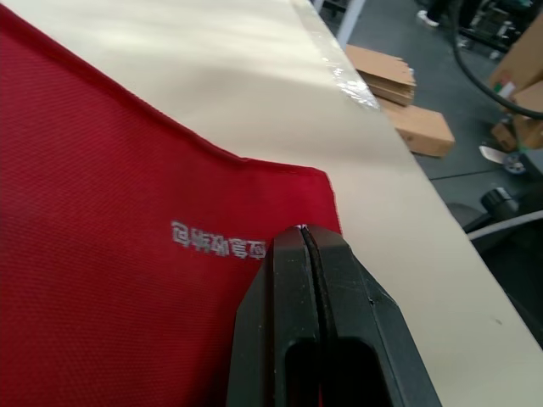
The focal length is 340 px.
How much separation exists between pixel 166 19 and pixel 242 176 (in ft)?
0.54

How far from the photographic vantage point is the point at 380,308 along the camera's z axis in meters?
0.06

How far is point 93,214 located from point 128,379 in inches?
1.36

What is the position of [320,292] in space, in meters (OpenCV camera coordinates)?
(0.009, 0.016, 0.064)

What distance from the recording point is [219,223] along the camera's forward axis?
101 mm

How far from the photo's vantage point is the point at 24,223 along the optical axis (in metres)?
0.06

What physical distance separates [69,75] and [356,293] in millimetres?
84

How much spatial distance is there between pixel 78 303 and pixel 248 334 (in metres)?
0.03

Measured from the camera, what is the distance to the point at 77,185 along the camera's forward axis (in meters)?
0.07

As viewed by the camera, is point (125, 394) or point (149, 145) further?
point (149, 145)

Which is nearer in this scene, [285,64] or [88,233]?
[88,233]

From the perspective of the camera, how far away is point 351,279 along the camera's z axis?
6.7cm

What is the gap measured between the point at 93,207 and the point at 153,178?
21mm

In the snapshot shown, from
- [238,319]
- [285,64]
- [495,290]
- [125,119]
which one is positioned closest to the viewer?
[238,319]

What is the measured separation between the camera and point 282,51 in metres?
0.24

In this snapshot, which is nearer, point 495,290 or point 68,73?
point 68,73

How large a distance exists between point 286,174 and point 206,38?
0.470 ft

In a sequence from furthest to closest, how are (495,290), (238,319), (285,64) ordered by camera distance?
1. (285,64)
2. (495,290)
3. (238,319)

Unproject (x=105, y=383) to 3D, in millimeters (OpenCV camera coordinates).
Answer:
(-32, 33, 63)

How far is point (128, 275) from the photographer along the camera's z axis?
0.07m

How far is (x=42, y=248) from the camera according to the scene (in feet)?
0.20

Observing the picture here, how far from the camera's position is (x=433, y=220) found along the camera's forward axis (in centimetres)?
17.4

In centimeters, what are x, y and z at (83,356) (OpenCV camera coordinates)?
(-3.6, 2.8, 6.2)
